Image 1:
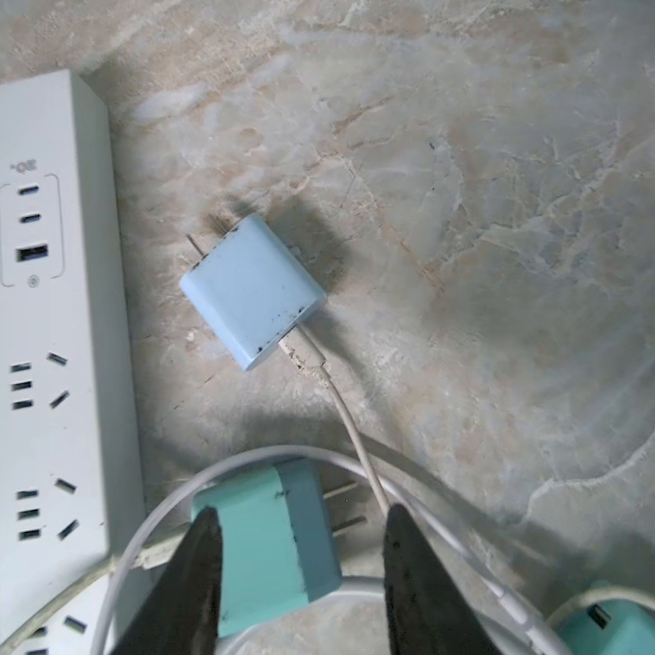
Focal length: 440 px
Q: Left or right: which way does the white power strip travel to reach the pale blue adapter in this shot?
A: Right
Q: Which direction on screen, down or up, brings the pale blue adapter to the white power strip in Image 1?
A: Down
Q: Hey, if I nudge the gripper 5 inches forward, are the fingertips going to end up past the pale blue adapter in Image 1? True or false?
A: True
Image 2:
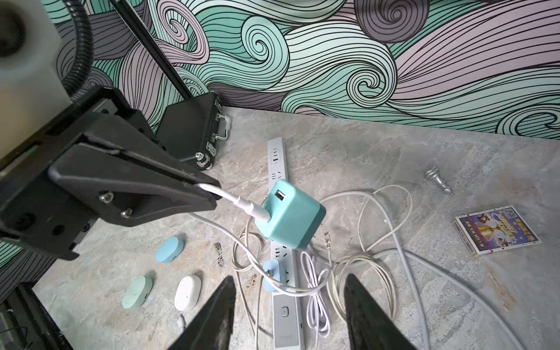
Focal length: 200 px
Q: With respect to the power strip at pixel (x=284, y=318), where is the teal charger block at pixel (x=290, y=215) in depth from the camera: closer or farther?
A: Closer
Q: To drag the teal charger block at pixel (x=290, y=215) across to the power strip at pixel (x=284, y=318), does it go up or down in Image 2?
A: Down
